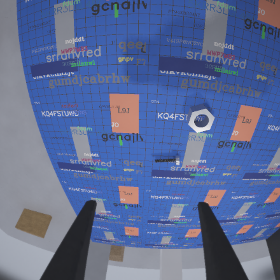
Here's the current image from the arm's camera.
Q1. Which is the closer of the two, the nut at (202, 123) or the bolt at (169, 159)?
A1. It's the nut.

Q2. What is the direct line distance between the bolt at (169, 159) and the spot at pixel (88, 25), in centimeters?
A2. Around 26.9 cm.

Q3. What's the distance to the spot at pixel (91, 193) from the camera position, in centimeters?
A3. Somewhere near 41.5 cm.

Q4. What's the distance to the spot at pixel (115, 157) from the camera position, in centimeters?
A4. The camera is 33.6 cm from the spot at pixel (115, 157).

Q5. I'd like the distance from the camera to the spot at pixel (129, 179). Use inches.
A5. Somewhere near 14.6 in.

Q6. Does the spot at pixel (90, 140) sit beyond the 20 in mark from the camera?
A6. No

